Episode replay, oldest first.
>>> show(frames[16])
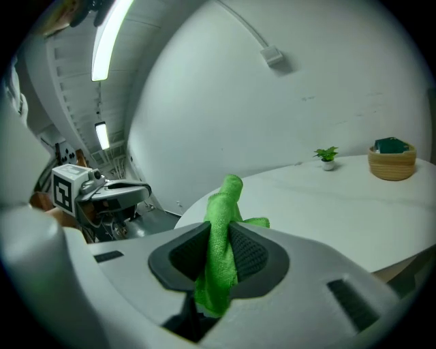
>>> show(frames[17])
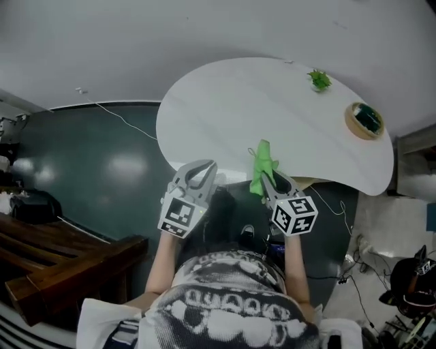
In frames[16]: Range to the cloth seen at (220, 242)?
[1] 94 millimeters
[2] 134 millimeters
1

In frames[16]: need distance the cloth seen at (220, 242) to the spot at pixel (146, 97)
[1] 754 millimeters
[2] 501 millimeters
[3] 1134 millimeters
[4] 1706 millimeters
4

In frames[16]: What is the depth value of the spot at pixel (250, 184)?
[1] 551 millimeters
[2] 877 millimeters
1

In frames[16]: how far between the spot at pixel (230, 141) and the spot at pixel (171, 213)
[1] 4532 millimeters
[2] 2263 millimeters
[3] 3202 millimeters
2

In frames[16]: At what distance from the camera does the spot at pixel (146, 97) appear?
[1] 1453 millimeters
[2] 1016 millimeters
2

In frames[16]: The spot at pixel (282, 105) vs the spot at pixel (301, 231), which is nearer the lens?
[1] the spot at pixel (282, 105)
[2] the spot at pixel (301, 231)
2

